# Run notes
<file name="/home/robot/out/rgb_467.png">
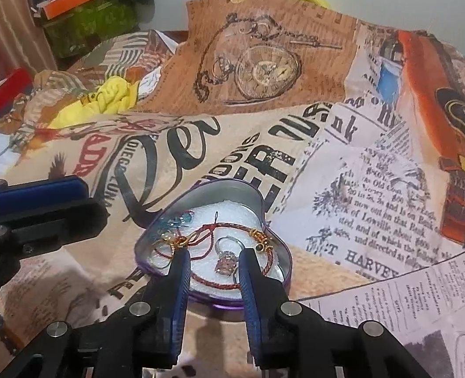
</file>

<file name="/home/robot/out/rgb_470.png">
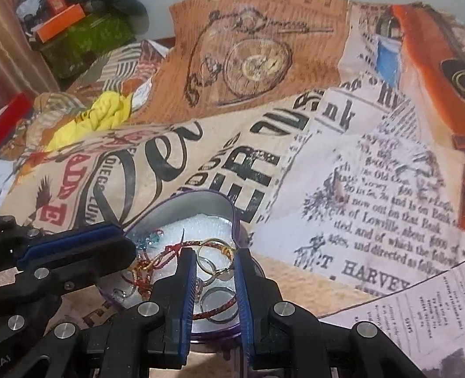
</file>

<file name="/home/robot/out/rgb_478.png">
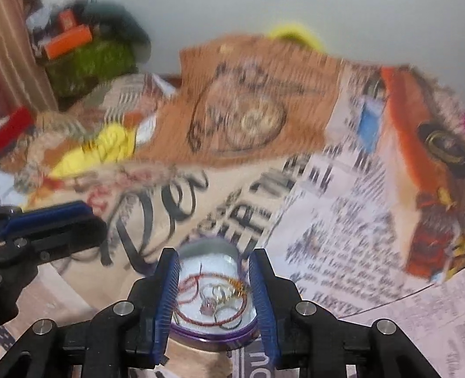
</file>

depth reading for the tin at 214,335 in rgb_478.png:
0.180 m
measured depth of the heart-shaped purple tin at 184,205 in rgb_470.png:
0.185 m
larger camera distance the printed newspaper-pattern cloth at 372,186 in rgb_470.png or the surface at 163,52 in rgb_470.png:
the surface at 163,52 in rgb_470.png
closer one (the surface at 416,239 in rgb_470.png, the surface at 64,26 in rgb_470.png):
the surface at 416,239 in rgb_470.png
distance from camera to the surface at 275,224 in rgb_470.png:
0.192 m
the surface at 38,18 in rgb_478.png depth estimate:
1.184 m
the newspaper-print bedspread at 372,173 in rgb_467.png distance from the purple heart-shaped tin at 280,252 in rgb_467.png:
0.135 m
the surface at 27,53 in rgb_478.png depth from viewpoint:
1.228 m
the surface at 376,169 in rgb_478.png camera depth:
0.371 m
